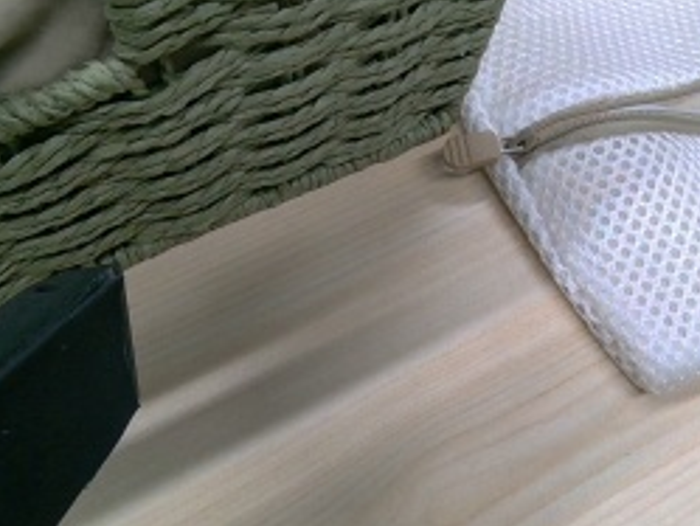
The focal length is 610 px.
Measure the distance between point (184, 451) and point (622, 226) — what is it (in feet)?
0.444

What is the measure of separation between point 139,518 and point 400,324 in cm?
8.0

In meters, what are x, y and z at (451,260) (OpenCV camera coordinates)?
(0.030, -0.001, 0.175)

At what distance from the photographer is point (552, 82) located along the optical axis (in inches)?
7.44

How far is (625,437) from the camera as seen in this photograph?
0.514 ft

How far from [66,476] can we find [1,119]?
63mm

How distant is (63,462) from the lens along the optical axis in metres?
0.076

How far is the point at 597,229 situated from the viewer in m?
0.175

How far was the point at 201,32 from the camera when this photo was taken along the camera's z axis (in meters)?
0.110

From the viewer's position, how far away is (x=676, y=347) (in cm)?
16.2

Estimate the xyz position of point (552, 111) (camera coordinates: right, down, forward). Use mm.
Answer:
(62, -46, 184)

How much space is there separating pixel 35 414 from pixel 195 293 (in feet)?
0.322

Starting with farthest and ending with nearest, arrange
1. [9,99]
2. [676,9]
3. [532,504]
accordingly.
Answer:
1. [676,9]
2. [532,504]
3. [9,99]

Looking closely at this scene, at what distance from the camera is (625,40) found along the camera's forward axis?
0.197 metres

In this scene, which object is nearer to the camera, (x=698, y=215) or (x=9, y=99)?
(x=9, y=99)

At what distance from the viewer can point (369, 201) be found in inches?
7.14

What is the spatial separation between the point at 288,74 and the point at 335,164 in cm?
4.6

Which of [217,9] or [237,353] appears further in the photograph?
[237,353]

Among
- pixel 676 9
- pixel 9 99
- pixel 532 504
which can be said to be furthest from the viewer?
pixel 676 9

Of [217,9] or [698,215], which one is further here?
[698,215]

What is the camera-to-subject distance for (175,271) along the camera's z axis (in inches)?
6.68

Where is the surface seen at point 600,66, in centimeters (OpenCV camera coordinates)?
(8.0, -6.3, 19.1)

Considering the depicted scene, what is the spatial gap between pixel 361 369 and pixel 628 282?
8.0 centimetres
